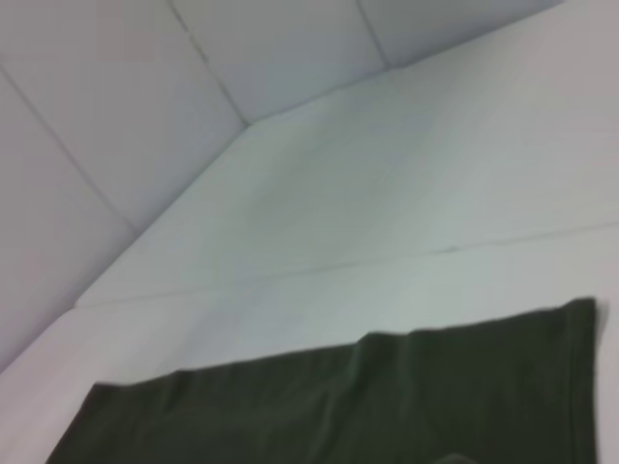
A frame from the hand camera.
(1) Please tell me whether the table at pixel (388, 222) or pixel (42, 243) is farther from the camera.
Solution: Pixel (42, 243).
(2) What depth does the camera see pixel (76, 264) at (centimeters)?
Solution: 104.2 centimeters.
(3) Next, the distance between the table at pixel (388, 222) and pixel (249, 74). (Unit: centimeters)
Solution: 73.8 centimeters.
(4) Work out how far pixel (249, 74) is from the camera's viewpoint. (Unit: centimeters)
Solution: 125.6 centimeters.
